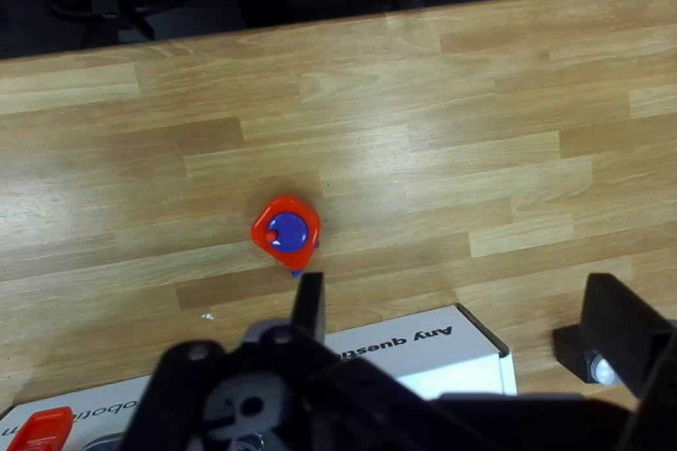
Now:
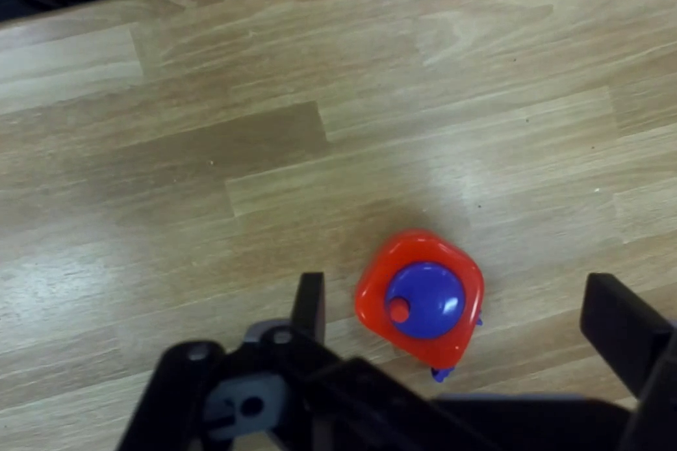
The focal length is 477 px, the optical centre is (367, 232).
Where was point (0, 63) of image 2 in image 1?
[56, 78]
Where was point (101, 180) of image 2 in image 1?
[111, 149]
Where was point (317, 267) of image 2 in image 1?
[233, 210]
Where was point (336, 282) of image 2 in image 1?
[243, 219]
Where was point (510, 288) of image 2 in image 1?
[343, 231]
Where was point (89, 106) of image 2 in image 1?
[107, 107]
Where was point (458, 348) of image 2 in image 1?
[304, 259]
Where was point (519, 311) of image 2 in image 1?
[347, 245]
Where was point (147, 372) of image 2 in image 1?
[132, 259]
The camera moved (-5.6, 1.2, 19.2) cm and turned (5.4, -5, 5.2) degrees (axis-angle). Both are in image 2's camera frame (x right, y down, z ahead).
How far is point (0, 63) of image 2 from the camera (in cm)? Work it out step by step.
In image 1: (56, 78)
Lens distortion: small
Without the rotation = (56, 78) rotated by (-5.4, 5, -5.2) degrees = (109, 157)
Parallax in x = 109 − 0 = 109 px
Pixels from centre = 109 − 367 = -258 px
Depth = (focal length × move right − pixels from centre × move ahead) ÷ parallax = (477 × (-5.6) − (-258) × 19.2) ÷ 109 = (-2671.2 − (-4953.6)) ÷ 109 = 2282.4 ÷ 109 = 20.9 cm
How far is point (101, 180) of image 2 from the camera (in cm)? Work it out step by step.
In image 1: (111, 149)
Lens distortion: small
Without the rotation = (111, 149) rotated by (-5.4, 5, -5.2) degrees = (160, 218)
Parallax in x = 160 − 101 = 59 px
Pixels from centre = 160 − 367 = -207 px
Depth = (focal length × move right − pixels from centre × move ahead) ÷ parallax = (477 × (-5.6) − (-207) × 19.2) ÷ 59 = (-2671.2 − (-3974.4)) ÷ 59 = 1303.2 ÷ 59 = 22.1 cm
